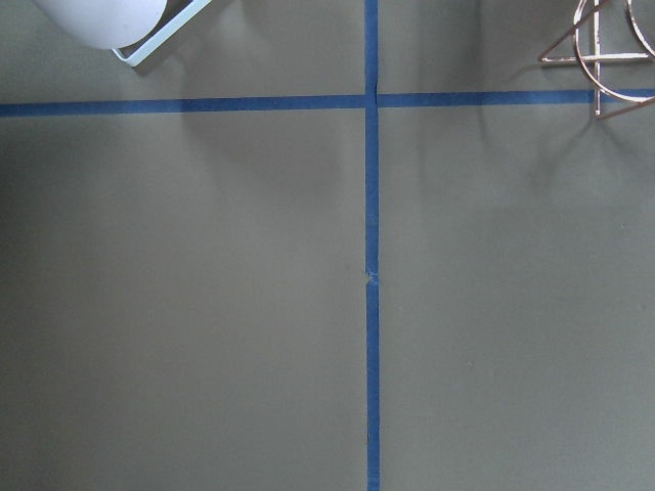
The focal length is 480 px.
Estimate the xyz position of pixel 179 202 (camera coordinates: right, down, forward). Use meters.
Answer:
(-0.117, -0.037, 0.376)

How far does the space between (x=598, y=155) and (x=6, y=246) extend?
470 mm

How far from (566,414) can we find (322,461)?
198 millimetres

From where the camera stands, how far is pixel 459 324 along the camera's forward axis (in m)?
0.374

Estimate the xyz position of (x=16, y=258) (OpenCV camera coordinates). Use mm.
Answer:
(-253, 8, 386)

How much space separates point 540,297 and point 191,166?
0.290 metres

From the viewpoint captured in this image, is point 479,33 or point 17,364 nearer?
point 479,33

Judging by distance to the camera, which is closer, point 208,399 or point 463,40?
point 463,40

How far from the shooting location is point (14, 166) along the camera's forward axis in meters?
0.380

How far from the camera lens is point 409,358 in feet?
1.240

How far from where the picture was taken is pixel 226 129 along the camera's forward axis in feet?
1.213

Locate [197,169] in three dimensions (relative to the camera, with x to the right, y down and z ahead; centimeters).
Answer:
(-10.3, -6.2, 37.3)

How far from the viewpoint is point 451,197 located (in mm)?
366

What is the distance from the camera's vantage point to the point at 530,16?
1.155ft

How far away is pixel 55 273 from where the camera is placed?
38.5 cm

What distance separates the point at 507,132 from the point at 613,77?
0.286ft

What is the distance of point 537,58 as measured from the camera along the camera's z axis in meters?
0.354

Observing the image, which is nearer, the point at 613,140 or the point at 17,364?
the point at 613,140

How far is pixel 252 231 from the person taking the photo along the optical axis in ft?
1.231

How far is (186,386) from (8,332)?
0.154 metres

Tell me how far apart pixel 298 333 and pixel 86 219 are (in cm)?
19.3
